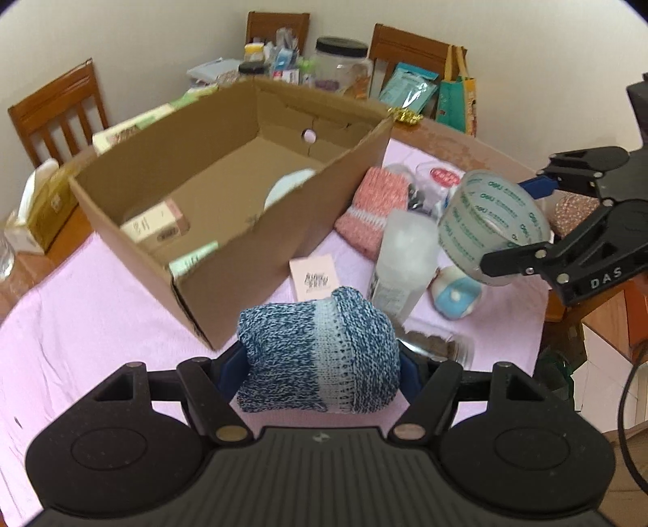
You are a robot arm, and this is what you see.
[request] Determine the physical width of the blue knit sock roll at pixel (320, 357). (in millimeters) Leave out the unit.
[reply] 65
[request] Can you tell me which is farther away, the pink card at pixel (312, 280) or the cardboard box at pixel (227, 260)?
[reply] pink card
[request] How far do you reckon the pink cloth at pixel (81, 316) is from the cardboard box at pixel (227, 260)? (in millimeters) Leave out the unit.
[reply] 212
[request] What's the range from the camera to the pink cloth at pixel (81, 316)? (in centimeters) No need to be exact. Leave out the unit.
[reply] 24
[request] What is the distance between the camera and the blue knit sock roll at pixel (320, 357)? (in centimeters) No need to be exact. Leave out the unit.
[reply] 12
